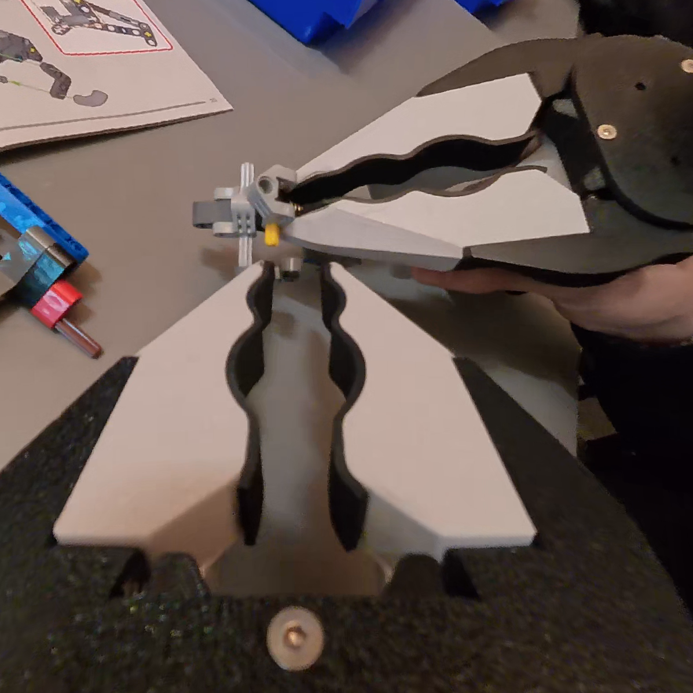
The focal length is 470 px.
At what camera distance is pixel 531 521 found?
0.232ft

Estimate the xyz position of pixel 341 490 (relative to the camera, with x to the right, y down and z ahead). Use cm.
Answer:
(-0.1, 2.2, 7.6)

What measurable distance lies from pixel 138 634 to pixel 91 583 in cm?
1.2

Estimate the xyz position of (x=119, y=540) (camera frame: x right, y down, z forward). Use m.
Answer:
(-0.031, 0.026, 0.062)

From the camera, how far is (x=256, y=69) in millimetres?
250

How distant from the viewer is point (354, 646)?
0.052m

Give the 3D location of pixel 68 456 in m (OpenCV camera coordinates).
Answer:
(-0.045, 0.018, 0.072)

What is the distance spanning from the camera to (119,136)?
7.34 inches

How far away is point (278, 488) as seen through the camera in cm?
16.3

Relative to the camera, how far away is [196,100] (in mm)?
216

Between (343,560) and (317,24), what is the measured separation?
0.946 feet

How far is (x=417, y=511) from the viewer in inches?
2.76

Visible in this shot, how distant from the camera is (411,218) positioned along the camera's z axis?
15.1 cm

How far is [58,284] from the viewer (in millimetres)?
136
